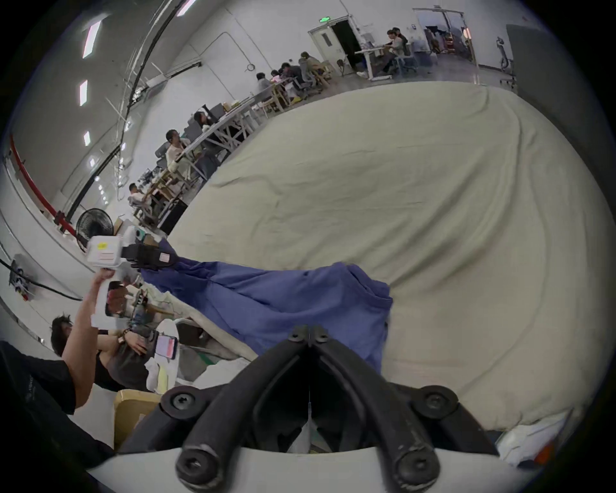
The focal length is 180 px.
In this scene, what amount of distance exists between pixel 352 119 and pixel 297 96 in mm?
4420

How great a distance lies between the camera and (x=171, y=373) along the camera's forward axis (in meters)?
0.364

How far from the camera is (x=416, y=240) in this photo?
10.18 inches

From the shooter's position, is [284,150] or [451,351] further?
[284,150]

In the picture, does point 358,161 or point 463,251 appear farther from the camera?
point 358,161

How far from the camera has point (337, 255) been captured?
1.034ft

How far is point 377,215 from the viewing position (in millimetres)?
319

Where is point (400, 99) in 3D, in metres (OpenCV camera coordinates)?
(0.414, -0.661, 0.571)

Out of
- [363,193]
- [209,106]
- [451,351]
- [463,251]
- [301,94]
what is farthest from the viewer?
[209,106]

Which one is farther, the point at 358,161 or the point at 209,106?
the point at 209,106

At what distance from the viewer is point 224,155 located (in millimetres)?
2803

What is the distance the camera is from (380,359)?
7.74 inches

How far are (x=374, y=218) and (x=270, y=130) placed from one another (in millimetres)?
1069

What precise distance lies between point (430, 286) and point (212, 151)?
2.856 m

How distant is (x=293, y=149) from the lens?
65.4cm

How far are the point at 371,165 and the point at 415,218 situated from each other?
0.196 m

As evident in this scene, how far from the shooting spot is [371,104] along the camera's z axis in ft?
2.104

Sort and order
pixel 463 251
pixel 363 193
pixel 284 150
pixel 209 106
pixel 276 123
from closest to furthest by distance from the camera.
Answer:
pixel 463 251
pixel 363 193
pixel 284 150
pixel 276 123
pixel 209 106

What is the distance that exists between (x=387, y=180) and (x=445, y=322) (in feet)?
0.978

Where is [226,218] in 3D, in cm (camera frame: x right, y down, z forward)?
(-28.4, -9.9, 58.7)

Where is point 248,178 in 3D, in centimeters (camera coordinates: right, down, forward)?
(-24.4, -27.9, 68.7)

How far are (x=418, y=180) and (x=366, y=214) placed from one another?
5.53 inches

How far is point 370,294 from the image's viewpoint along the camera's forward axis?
23.8 centimetres
